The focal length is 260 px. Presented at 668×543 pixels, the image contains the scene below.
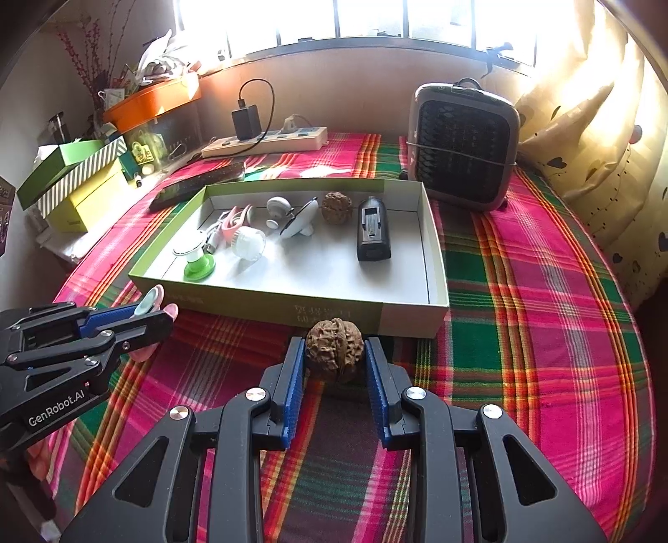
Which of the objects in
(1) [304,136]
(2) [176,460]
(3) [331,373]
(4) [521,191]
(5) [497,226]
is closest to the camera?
(2) [176,460]

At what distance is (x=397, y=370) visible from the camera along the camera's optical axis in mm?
93

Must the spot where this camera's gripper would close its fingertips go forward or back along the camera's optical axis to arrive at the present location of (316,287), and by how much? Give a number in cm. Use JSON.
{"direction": "forward", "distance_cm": 6.1}

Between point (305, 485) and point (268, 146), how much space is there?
18.73 inches

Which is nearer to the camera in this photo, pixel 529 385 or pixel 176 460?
pixel 176 460

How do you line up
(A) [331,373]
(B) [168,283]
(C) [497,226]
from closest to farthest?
1. (A) [331,373]
2. (B) [168,283]
3. (C) [497,226]

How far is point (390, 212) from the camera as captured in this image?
9.68 inches

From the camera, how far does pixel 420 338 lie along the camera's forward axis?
157mm

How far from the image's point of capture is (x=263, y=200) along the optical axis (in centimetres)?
26.5

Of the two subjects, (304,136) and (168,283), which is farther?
(304,136)

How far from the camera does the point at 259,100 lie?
49.1 cm

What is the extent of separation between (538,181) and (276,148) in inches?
19.06

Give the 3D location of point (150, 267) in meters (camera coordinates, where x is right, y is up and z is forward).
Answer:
(-0.166, 0.011, 0.193)

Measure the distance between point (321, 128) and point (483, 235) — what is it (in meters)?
0.354

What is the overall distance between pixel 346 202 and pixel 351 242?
0.120ft

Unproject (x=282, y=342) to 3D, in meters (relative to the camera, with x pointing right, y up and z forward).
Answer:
(-0.033, -0.041, 0.163)

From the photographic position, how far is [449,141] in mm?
209

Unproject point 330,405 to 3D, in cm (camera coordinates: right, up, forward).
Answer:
(-0.1, -7.1, 13.3)

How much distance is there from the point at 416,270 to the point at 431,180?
11.8 cm

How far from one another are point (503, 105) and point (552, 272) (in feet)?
0.551

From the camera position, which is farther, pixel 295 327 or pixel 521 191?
pixel 521 191

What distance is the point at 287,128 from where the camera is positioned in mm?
413

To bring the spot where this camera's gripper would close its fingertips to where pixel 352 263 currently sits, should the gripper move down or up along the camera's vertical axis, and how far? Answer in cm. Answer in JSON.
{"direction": "up", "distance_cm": 5.0}

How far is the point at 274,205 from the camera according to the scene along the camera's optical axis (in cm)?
23.8

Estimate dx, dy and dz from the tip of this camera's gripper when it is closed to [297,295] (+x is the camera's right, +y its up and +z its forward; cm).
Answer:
(-2.1, 2.8, 1.2)

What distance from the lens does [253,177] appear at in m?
0.338

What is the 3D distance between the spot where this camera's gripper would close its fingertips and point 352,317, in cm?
2.6
